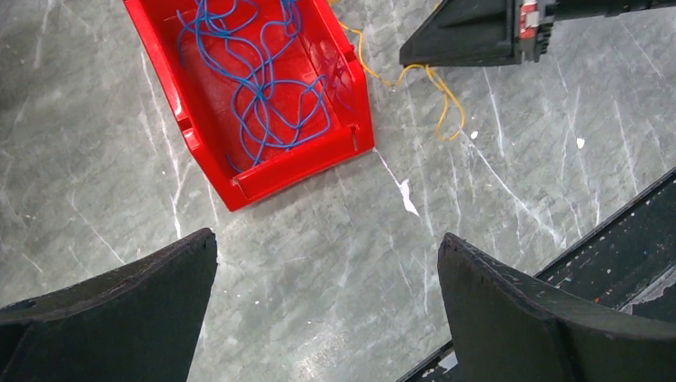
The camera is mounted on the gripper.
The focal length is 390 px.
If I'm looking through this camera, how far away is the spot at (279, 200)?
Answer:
Somewhere near 32.0 centimeters.
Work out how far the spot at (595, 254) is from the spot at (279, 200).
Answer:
They're about 29.0 centimeters apart.
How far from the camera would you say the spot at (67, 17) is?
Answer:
The depth is 31.2 centimeters.
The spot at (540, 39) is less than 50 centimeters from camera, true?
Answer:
yes
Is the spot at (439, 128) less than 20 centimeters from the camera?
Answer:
no
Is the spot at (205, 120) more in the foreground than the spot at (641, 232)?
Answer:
yes
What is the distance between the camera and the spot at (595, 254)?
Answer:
Roughly 35.3 centimeters from the viewpoint.
